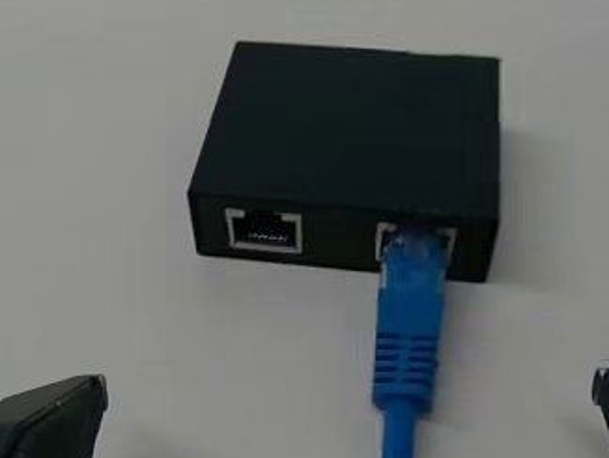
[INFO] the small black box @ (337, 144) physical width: 5.4 cm
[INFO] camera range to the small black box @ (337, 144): 13.6 cm
